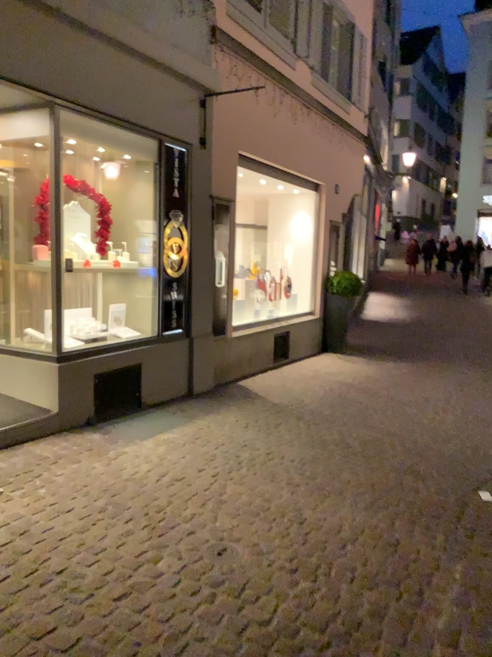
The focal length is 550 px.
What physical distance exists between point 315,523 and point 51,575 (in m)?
1.39

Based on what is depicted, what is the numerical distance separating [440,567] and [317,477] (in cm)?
113

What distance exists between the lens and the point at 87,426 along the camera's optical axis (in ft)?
14.1

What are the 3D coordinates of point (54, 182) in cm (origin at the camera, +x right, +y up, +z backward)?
(-139, 101, -398)

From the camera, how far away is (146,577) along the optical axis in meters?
2.31

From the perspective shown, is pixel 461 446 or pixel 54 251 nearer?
pixel 54 251

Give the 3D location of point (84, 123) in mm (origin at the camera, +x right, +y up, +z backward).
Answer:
(-1215, 1498, -4156)

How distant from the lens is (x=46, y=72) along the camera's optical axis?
148 inches

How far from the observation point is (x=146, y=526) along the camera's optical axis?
2764 mm

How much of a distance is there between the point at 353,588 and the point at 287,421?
8.23ft

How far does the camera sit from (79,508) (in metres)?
2.89

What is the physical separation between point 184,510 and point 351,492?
3.67 ft

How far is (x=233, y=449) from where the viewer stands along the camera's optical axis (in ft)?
13.3

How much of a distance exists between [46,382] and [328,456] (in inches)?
86.9

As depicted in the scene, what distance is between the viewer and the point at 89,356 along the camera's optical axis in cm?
435

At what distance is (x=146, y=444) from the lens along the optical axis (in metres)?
3.98

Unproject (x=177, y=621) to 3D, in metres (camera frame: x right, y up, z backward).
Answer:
(-0.26, -1.12, -2.05)

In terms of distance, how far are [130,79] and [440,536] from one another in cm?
407

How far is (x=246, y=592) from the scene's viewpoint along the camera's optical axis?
2.27 meters
